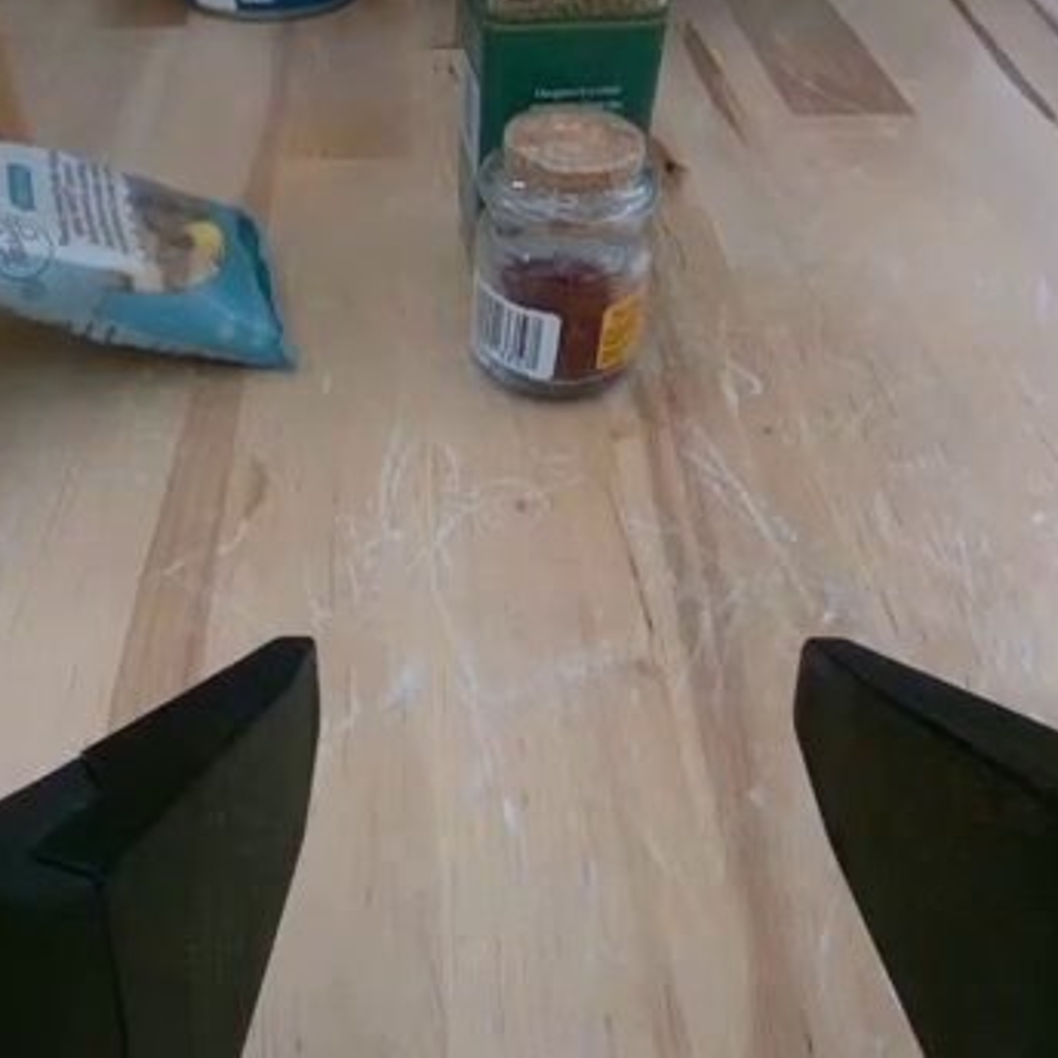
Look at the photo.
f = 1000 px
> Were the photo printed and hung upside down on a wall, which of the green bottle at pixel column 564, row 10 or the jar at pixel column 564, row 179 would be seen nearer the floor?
The green bottle.
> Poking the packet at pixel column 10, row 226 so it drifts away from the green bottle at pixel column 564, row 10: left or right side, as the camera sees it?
Right.
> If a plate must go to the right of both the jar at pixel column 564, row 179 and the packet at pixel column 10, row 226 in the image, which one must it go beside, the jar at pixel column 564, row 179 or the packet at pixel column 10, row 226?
The jar.
